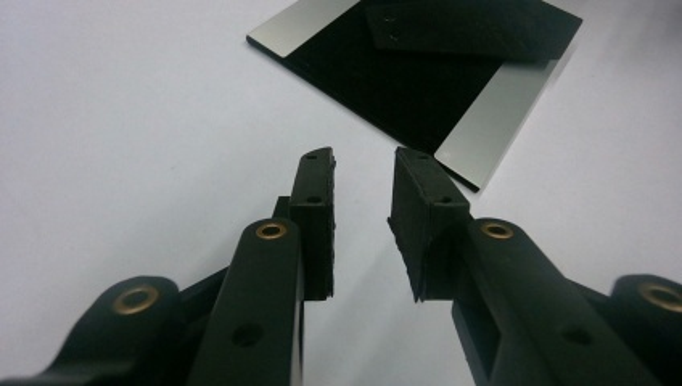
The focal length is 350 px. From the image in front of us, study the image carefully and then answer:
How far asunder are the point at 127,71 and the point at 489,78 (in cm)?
21.1

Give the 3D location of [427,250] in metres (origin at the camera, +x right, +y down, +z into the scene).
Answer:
(0.021, 0.014, 0.086)

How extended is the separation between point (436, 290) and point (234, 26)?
202mm

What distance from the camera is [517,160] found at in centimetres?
19.5

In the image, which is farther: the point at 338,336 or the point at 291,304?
the point at 338,336

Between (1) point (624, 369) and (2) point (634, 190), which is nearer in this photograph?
(1) point (624, 369)

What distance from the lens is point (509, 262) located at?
0.068 meters

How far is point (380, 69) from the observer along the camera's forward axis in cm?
20.8

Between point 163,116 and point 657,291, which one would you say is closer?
point 657,291

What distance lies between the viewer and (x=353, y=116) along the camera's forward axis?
0.635ft

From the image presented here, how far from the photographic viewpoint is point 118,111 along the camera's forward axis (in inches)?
6.90

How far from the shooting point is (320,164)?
0.102 m

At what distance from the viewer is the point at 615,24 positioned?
0.899ft

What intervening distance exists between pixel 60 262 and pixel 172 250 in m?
0.042

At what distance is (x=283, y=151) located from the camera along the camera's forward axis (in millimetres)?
177

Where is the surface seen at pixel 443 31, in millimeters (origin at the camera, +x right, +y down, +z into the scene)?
(65, -104, 223)

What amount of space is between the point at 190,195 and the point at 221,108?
53 mm

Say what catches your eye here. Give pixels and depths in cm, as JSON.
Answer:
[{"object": "plate", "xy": [419, 73], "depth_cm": 21.2}]
